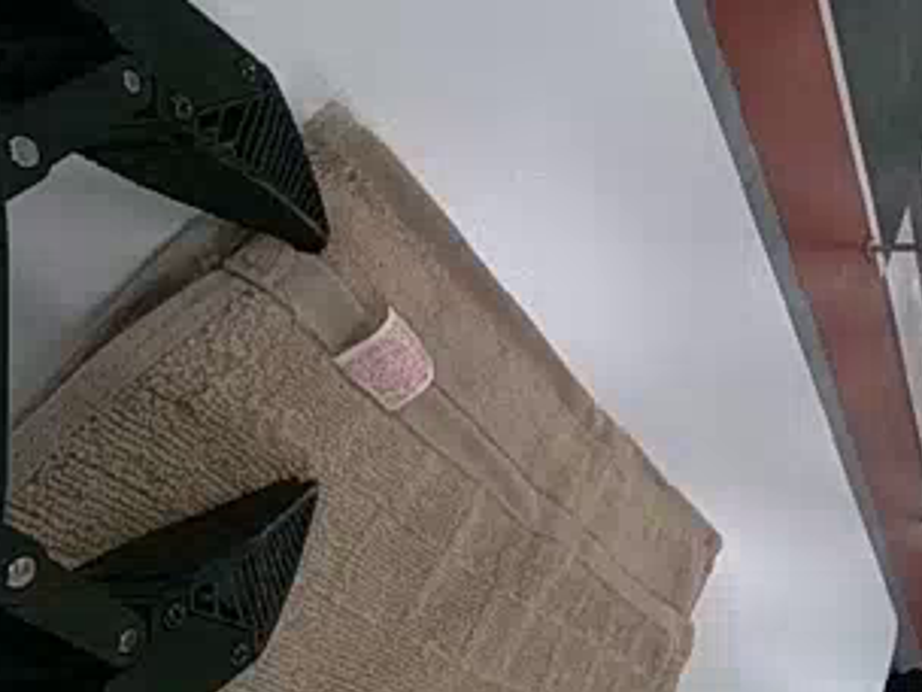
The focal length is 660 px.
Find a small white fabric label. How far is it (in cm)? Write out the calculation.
Position in the image: (386, 362)
Endpoints: (365, 386), (418, 340)
Apparent size = √((418 − 365)² + (386 − 340)²) = 70 px
Physical size ≈ 2.3 cm
Depth = focal length × physical size ÷ apparent size = 660 × 2.3 ÷ 70 = 21.7 cm
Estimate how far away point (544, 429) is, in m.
0.27
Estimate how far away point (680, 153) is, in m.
0.34
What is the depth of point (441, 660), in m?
0.24
